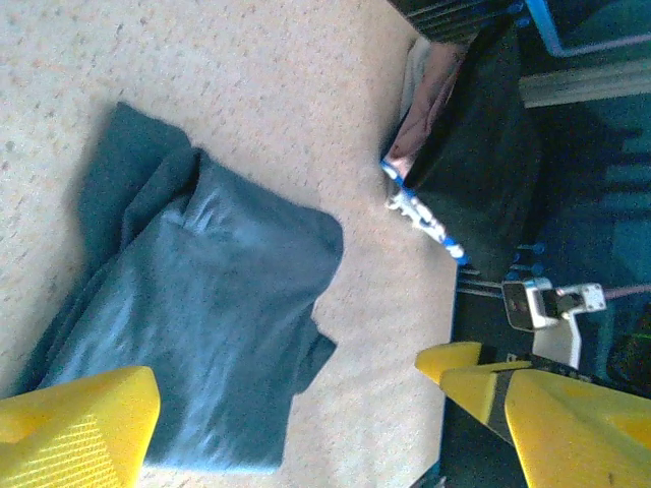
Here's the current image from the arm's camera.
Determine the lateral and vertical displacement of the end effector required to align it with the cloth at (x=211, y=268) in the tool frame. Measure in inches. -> 3.2 in to the left, then 2.4 in down
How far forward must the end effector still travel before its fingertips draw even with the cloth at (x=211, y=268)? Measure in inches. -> 6.2 in
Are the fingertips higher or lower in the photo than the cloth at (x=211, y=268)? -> lower
